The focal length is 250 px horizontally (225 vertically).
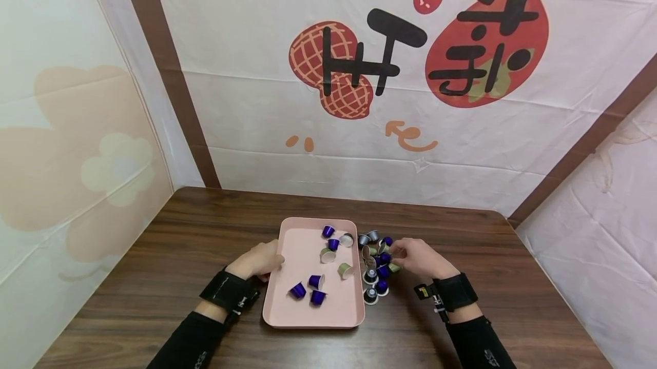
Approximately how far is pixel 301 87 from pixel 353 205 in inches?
16.06

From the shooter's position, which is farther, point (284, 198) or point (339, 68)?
point (284, 198)

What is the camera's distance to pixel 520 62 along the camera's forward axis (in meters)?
0.508

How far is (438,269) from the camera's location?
1.480ft

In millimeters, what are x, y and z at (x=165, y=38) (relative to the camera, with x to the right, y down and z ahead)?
(-311, -289, 440)

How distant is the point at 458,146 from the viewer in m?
0.643

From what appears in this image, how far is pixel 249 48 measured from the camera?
17.77 inches

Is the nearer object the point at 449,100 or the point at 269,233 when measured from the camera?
the point at 449,100

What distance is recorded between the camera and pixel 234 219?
2.141ft

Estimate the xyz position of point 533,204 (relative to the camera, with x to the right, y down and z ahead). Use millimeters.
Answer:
(604, 73, 774)

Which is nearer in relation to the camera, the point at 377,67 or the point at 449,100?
the point at 377,67

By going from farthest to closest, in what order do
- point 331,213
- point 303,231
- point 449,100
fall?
point 331,213
point 303,231
point 449,100

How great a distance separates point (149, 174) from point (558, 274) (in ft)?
3.452

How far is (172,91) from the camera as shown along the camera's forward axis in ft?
1.679

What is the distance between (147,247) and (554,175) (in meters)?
1.052

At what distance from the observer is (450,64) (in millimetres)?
503

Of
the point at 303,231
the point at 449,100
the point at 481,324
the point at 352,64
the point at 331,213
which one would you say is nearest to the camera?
the point at 481,324

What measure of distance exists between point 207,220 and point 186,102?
12.62 inches

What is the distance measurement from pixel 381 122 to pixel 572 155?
0.508 m

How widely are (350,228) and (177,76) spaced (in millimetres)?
522

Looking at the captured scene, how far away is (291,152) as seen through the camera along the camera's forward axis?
0.631 metres

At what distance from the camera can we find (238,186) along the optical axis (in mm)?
724

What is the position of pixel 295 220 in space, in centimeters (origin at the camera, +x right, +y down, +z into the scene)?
(-11.4, 10.4, 62.5)
